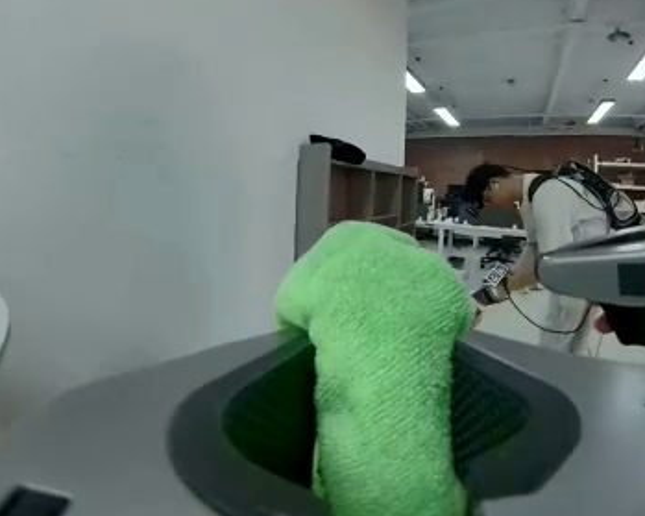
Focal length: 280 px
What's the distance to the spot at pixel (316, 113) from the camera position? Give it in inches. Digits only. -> 36.7
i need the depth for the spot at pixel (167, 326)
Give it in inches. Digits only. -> 26.6
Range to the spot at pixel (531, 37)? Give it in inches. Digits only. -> 68.0
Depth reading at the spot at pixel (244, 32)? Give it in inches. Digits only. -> 24.4
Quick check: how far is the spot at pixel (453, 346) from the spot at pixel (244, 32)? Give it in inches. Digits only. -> 34.9
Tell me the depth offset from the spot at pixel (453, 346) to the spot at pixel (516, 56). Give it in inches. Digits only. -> 79.8
